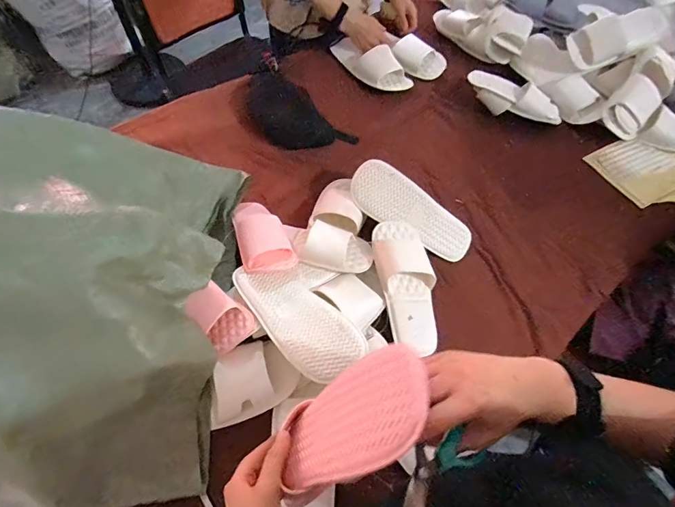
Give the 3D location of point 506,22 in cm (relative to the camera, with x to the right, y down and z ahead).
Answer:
(45.7, -62.7, 106.0)

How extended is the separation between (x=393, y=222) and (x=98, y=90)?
2035mm

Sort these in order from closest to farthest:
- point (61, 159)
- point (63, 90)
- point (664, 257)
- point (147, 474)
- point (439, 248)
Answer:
1. point (147, 474)
2. point (61, 159)
3. point (439, 248)
4. point (664, 257)
5. point (63, 90)

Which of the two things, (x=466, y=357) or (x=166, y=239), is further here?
(x=166, y=239)

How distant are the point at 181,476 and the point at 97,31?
217.5 centimetres

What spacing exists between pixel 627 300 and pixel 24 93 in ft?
9.215

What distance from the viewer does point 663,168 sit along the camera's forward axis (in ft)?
3.036

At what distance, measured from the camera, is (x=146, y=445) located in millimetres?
543

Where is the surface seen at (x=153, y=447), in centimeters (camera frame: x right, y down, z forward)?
(-26.9, 28.3, 54.8)

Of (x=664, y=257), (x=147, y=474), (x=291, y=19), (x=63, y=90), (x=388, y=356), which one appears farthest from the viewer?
(x=63, y=90)

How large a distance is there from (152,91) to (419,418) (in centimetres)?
230.6

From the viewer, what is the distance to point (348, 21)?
1008 millimetres

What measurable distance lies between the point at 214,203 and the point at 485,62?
0.824 metres

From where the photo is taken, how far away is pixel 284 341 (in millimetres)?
597

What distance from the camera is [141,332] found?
52.0 centimetres

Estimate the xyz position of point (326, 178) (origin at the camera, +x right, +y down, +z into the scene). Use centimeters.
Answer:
(-2.7, -16.8, 86.1)

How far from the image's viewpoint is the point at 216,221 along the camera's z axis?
749 millimetres

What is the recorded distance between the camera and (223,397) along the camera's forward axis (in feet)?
1.932

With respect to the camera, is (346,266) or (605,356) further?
(605,356)

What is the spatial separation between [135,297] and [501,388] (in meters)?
0.468

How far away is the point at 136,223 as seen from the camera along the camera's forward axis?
0.516 meters

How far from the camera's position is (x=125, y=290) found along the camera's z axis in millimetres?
516

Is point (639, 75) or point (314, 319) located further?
point (639, 75)
